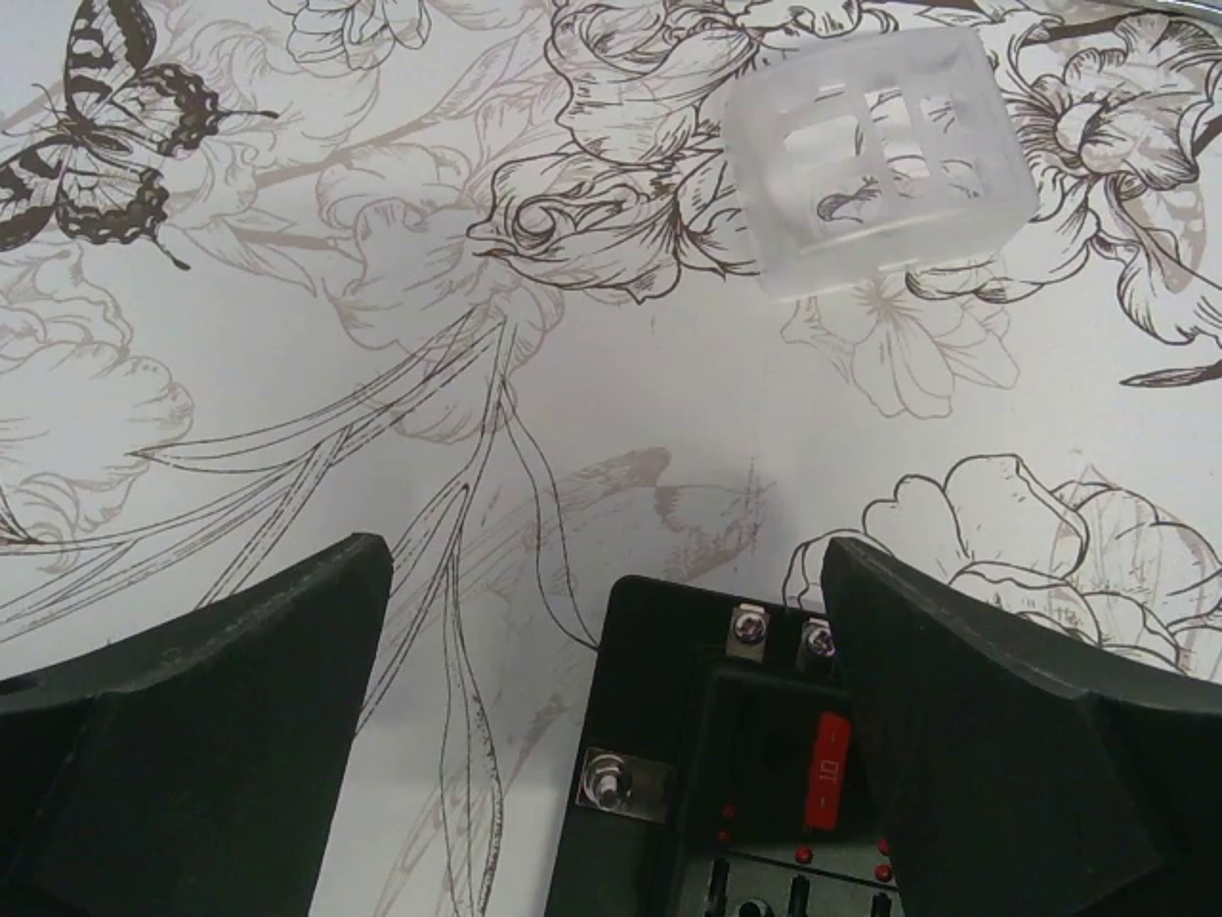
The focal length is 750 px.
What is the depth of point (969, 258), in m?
0.181
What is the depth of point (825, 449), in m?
0.173
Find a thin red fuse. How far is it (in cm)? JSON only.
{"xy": [833, 736], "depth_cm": 13.9}
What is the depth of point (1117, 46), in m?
0.189
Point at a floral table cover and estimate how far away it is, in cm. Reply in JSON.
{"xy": [396, 268], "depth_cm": 18.3}
